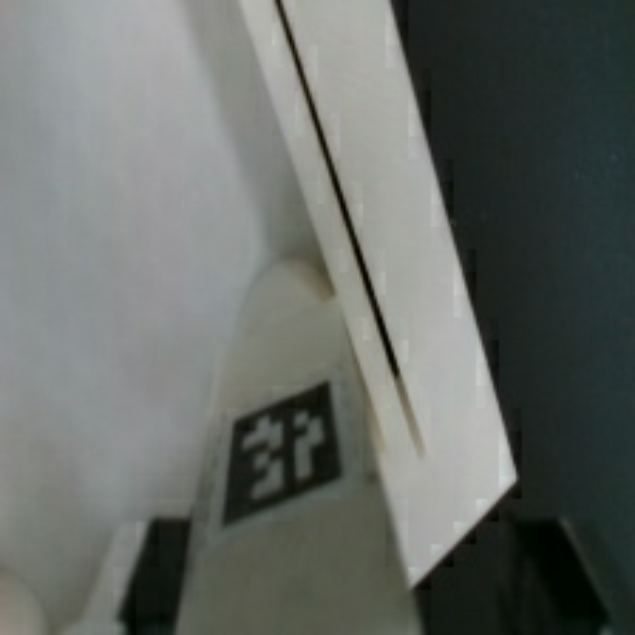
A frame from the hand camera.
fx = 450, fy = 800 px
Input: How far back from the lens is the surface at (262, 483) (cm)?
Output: It's about 7 centimetres away.
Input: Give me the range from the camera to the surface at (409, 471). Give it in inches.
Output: 5 inches.
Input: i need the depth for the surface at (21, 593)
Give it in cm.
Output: It's roughly 15 centimetres from the lens.
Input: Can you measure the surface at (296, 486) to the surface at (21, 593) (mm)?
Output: Approximately 131 millimetres.
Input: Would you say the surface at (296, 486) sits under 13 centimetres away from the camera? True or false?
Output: True.
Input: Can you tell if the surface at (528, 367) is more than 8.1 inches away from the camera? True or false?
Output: False.
